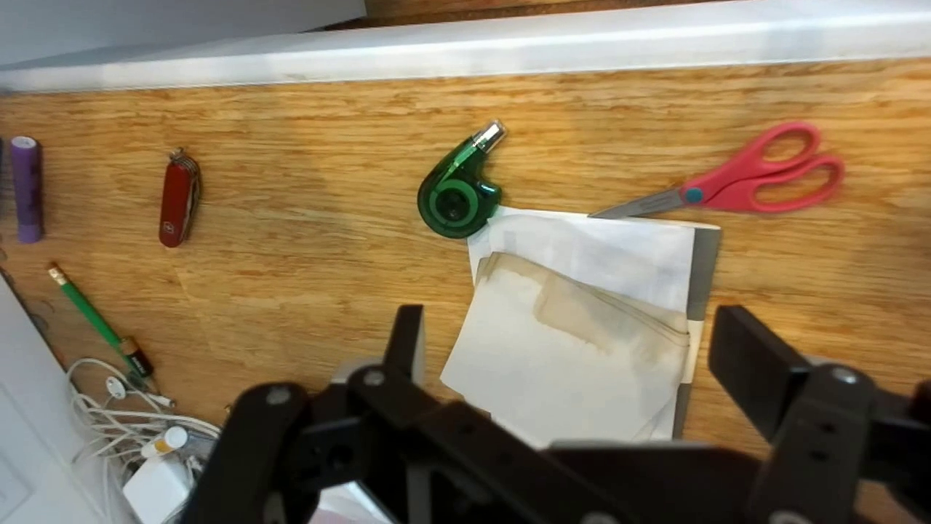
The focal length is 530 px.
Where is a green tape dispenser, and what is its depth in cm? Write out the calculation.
Pixel: (455, 201)
Opposite edges: (445, 155), (496, 208)
Apparent size = √((496 - 445)² + (208 - 155)²) = 74 px
Actual size ≈ 4.7 cm
Depth = focal length · actual size / apparent size = 530 · 4.7 / 74 = 33.7 cm
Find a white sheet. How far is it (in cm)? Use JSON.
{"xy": [597, 250], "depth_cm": 34.4}
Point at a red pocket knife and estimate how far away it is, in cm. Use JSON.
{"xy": [178, 201], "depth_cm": 42.7}
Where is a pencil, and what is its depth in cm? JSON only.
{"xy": [91, 313], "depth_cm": 56.1}
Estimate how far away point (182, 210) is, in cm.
43.1
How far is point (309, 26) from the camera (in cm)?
94.0
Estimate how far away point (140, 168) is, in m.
0.447
